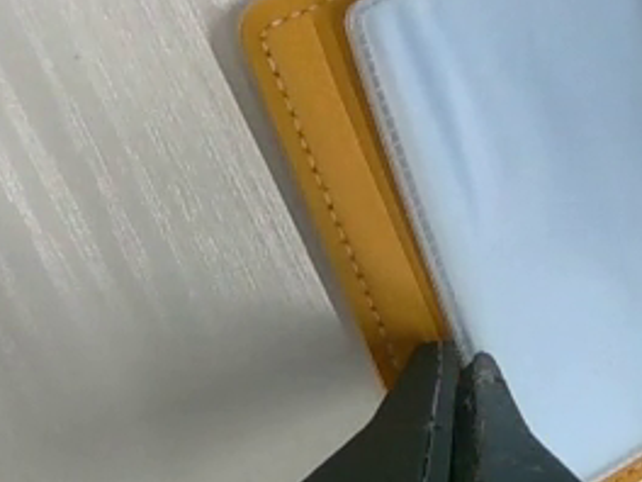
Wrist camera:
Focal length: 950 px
Query: Determine whether the surface at (229, 200) is located at a distance greater than 7 cm from the camera. Reply YES or NO.
Result: YES.
Query: How far away from the viewer does the surface at (18, 47) sit, in cm?
Result: 12.5
Query: Say how far the surface at (509, 142) is from the surface at (302, 108). Give it in cm.
Result: 3.3
Query: What's the depth to the surface at (592, 130), in cm?
Result: 14.9
Query: Give the depth of the surface at (451, 178) relative to the camera. Give it in cm.
Result: 14.2
Query: Guess how far the surface at (412, 307) is from the lens. Give it in cm.
Result: 14.7
